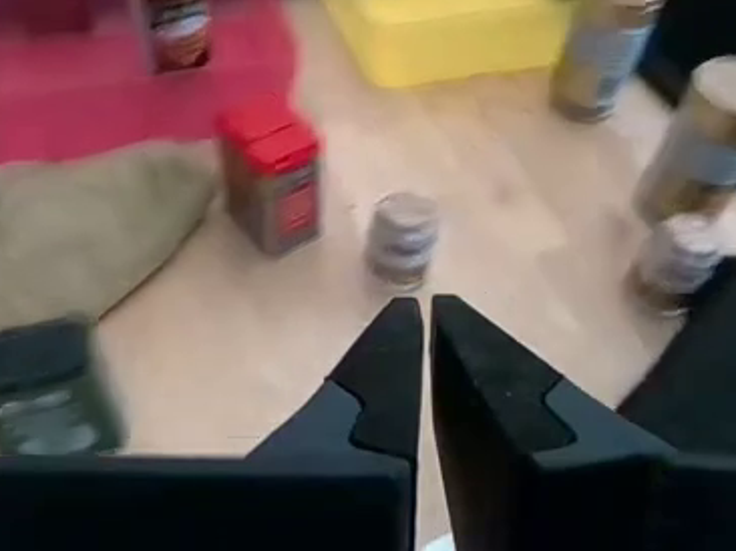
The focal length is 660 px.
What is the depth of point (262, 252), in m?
0.42
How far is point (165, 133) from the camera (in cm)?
47.9
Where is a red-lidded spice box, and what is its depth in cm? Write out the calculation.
Pixel: (268, 137)
Opposite edges: (269, 101), (269, 254)
Size in pixels = 254 - 101 = 153 px
True size ≈ 9.5 cm
Depth = focal length · true size / size in pixels = 660 · 9.5 / 153 = 41.0 cm
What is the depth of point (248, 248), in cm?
42.8
